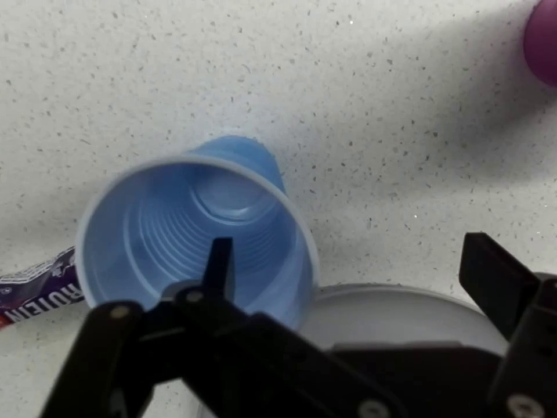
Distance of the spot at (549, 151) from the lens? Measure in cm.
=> 26 cm
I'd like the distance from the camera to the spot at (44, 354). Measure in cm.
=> 32 cm
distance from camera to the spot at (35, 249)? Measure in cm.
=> 29 cm
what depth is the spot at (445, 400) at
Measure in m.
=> 0.08 m
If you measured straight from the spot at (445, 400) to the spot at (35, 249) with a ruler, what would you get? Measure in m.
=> 0.29 m
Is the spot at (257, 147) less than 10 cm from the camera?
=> no
